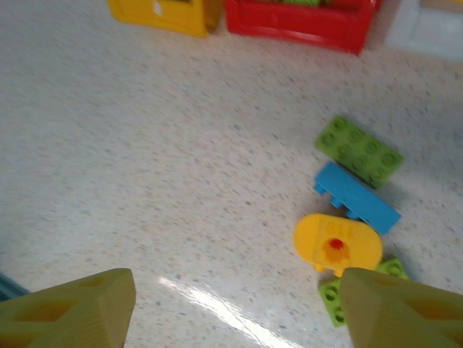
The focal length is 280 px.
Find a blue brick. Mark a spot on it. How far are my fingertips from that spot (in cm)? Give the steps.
Where the fingertips would meet: pixel (236, 282), depth: about 9.3 cm
Blue brick: pixel (356, 197), depth: about 20.6 cm
Forward = object depth - fingertip depth = 20.6 - 9.3 = 11.3 cm
Right of the fingertips: about 8.9 cm
Down from the fingertips: about -2.0 cm
Total distance = sqrt(forward^2 + right^2 + down^2) = sqrt(11.3^2 + 8.9^2 + (-2.0)^2) = 14.5 cm
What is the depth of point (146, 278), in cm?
29.0
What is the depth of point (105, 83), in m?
0.335
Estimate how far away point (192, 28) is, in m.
0.265
